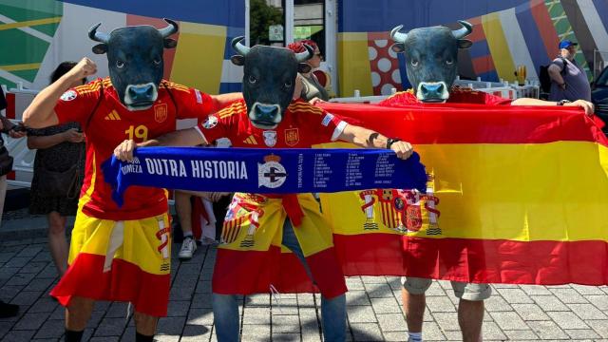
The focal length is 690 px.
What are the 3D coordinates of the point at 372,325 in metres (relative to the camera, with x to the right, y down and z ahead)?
(0.46, 1.03, 4.63)

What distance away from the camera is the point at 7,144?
24.1 ft

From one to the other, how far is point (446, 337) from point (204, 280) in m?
2.12

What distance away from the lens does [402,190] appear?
3754 mm

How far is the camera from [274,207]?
343cm

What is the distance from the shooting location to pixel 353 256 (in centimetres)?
393

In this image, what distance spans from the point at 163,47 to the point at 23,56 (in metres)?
4.01

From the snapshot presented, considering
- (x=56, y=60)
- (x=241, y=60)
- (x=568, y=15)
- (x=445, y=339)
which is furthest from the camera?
(x=568, y=15)

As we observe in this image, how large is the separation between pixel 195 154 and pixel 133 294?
0.84 metres

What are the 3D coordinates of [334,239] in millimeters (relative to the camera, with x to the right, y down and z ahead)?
(176, 393, 3953)

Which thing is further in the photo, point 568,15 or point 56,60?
point 568,15

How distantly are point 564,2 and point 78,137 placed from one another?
34.6 feet

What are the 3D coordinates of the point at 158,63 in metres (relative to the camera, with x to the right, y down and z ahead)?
(-0.73, -0.54, 3.48)

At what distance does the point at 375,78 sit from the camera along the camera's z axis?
8.32 metres

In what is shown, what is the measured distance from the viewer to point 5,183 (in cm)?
494

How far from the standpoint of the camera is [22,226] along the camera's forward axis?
6.86 m

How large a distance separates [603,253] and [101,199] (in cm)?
262

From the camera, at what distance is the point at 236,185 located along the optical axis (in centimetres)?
328

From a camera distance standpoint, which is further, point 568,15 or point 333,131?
point 568,15

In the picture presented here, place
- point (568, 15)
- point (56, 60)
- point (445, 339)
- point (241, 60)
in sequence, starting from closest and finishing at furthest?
point (241, 60)
point (445, 339)
point (56, 60)
point (568, 15)

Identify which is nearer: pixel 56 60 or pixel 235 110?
pixel 235 110

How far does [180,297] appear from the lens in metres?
5.20

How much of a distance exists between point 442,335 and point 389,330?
0.35 metres
